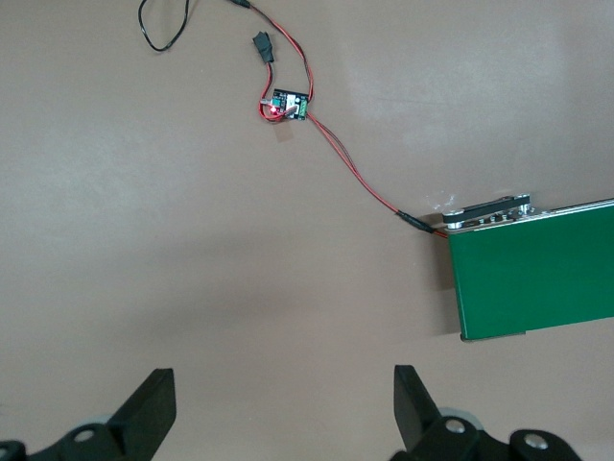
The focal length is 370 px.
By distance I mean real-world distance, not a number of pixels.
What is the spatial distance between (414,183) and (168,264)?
0.392 metres

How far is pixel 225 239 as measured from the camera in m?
0.565

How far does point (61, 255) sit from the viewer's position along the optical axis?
0.586 meters

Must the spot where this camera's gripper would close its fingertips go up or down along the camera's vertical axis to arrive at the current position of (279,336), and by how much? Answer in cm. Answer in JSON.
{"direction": "down", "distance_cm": 9.9}

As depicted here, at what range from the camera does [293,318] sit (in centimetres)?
58.2

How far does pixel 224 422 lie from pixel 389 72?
23.86 inches

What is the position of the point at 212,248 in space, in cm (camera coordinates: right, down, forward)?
(-14.9, 2.1, 56.9)

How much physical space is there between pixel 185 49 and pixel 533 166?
0.513 m

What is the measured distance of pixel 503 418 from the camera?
593 millimetres

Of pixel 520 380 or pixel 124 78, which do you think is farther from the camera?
pixel 520 380

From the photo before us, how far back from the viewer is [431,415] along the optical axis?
0.114 meters

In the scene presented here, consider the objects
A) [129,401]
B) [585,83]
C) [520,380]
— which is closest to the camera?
[129,401]

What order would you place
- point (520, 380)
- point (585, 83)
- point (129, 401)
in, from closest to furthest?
point (129, 401)
point (585, 83)
point (520, 380)

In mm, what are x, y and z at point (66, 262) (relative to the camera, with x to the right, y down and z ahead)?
(-388, 45, 588)

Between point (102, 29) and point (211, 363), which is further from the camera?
point (211, 363)

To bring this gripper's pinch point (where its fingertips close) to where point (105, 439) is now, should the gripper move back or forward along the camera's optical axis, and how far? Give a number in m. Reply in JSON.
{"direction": "back", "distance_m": 0.063}

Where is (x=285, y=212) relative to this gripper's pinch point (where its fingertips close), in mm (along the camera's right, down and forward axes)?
(-26, -95, 387)

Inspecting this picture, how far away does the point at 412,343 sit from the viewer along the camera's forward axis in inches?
22.76

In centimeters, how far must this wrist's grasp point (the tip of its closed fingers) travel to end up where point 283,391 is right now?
48.5

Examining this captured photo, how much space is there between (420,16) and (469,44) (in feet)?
0.246

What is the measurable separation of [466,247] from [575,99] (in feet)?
0.830

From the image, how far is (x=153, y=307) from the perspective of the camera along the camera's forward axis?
0.593 meters

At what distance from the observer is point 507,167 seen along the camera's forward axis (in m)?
0.519

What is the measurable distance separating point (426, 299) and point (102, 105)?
1.833ft

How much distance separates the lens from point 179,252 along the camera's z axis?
57.3cm

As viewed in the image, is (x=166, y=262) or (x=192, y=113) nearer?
(x=192, y=113)

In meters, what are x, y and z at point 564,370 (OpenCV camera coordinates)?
(0.395, 0.210, 0.571)
